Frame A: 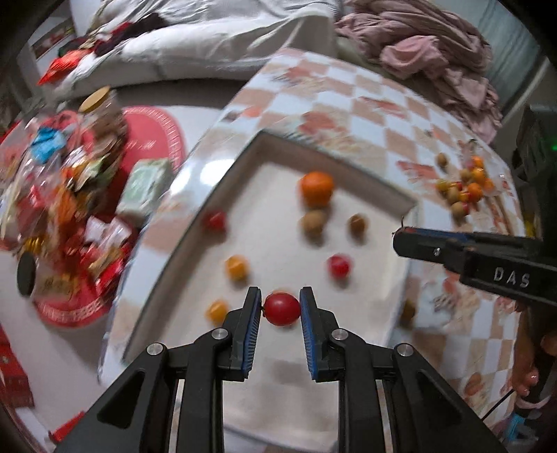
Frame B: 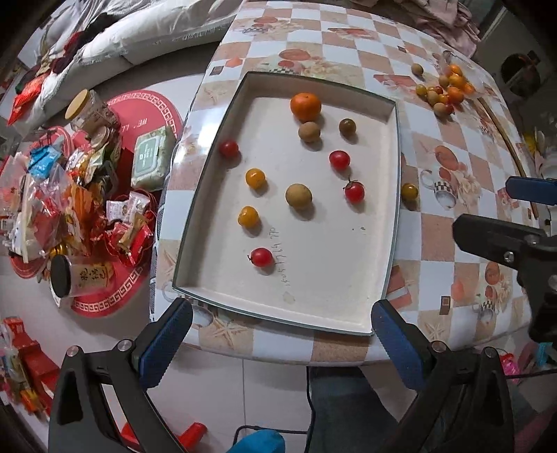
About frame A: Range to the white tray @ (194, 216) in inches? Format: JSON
{"answer_in": 7.2}

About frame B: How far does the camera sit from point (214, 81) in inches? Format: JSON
{"answer_in": 10.4}

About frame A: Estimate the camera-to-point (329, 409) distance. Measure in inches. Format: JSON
{"answer_in": 6.3}

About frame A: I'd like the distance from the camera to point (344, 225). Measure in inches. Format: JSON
{"answer_in": 9.1}

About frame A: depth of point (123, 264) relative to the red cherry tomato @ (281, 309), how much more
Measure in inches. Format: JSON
{"answer_in": 8.8}

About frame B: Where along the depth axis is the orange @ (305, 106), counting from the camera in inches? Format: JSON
{"answer_in": 8.7}

